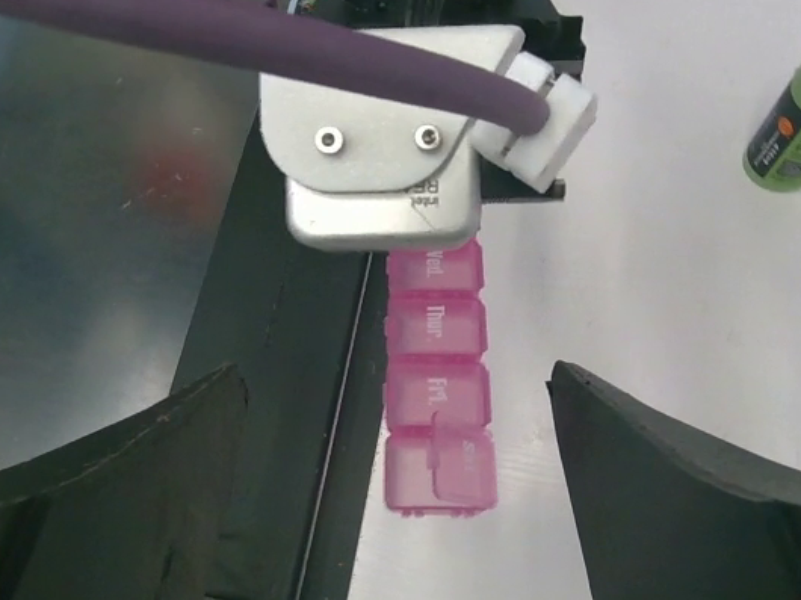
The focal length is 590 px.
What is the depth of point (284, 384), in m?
0.435
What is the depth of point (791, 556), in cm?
5.8
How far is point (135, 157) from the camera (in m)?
0.526
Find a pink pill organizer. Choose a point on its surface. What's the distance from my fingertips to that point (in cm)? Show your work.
Where the fingertips would meet: at (396, 381), depth: about 14.9 cm
Pink pill organizer: at (439, 469), depth: about 21.8 cm
Forward = object depth - fingertip depth = 21.8 - 14.9 = 6.9 cm
Right of the fingertips: about 1.5 cm
Down from the fingertips: about 4.1 cm
Straight-line distance = sqrt(forward^2 + right^2 + down^2) = sqrt(6.9^2 + 1.5^2 + 4.1^2) = 8.2 cm
